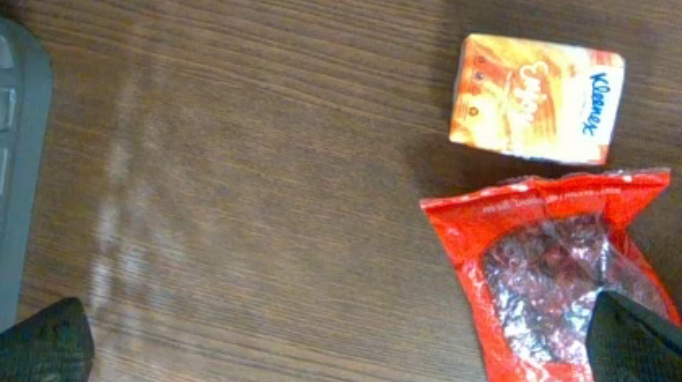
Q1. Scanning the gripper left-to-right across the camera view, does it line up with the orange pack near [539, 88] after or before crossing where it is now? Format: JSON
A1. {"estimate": "after"}

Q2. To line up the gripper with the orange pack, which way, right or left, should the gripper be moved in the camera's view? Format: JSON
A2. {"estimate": "right"}

